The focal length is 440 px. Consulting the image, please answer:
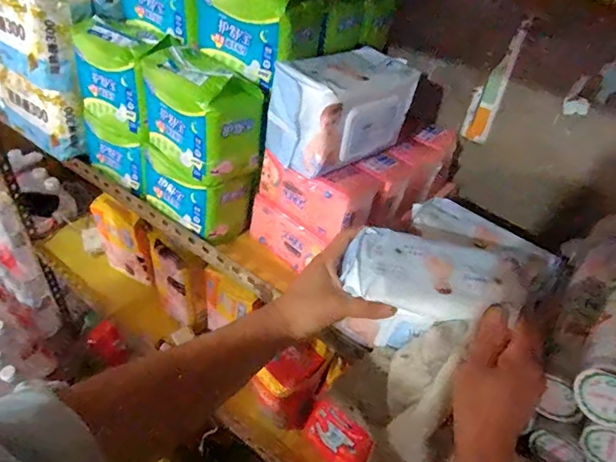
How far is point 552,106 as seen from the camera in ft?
1.746

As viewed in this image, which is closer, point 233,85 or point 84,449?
point 84,449

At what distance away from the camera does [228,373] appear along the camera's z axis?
0.387 m

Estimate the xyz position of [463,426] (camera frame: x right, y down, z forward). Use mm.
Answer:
(116, 145, 326)

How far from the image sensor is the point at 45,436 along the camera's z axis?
28.1 centimetres

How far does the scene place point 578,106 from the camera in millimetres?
513

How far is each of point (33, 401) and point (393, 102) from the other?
0.422 m

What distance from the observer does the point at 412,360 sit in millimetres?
395

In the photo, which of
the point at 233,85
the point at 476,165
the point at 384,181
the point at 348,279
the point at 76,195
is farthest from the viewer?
the point at 76,195

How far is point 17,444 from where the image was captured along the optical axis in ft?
0.888

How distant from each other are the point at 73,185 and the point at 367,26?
0.869m

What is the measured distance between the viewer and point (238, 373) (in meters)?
0.390

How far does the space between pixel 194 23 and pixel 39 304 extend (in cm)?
100.1

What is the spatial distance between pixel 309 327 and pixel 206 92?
0.819ft

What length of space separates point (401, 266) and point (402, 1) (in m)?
0.356

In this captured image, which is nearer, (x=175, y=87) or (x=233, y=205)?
(x=175, y=87)

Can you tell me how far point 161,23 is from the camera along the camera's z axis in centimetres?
56.0

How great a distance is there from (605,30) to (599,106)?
8.1cm

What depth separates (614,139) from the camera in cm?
50.3

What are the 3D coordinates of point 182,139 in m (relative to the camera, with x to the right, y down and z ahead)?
(-0.139, -0.101, 0.496)

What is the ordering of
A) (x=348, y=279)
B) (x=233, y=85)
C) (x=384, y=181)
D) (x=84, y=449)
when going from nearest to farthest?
(x=84, y=449), (x=348, y=279), (x=233, y=85), (x=384, y=181)

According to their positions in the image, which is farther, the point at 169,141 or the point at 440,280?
the point at 169,141

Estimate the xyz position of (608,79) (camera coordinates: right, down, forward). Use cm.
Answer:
(33.4, -16.9, 48.3)
